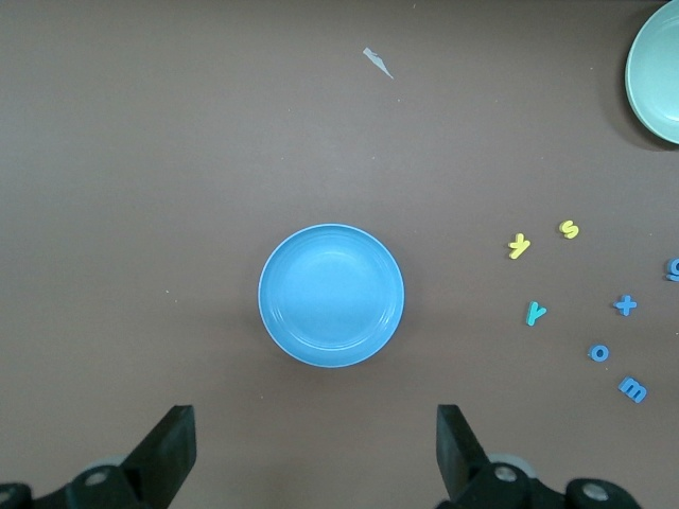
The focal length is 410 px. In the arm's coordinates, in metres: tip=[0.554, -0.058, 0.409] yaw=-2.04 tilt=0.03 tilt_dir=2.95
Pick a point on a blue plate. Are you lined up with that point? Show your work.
Blue plate: at (331, 296)
Where the gripper would land: (333, 269)
Gap right in the image ≈ -0.003 m
Gap up in the image ≈ -0.038 m
Image right, in the arm's axes = (cos(yaw), sin(yaw)) = (cos(-2.04), sin(-2.04)) = (-0.452, -0.892)
Image up, in the arm's axes = (-sin(yaw), cos(yaw)) = (0.892, -0.452)
Move = gap right · image right + gap up · image up = -0.003 · (-0.452, -0.892) + (-0.038) · (0.892, -0.452) = (-0.033, 0.020) m
New position = tip + move = (0.554, -0.058) + (-0.033, 0.020) = (0.521, -0.038) m
Length of the move = √((-0.033)² + 0.020²) = 0.039 m
Lined up (within 0.02 m)? 0.039 ≥ 0.02, so no
